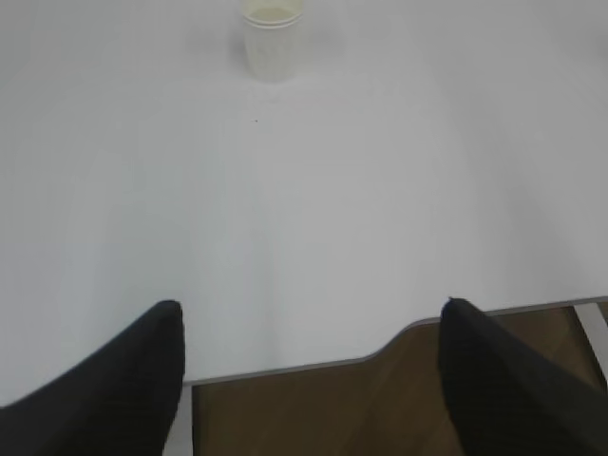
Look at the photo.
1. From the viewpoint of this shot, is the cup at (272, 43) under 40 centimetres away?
No.
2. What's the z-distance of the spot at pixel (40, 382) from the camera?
The depth is 35.9 centimetres.
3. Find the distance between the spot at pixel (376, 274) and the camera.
I'd say 41.4 centimetres.
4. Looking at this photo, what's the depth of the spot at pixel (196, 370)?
The depth is 36.7 centimetres.
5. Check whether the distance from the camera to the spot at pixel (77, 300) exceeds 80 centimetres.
No.
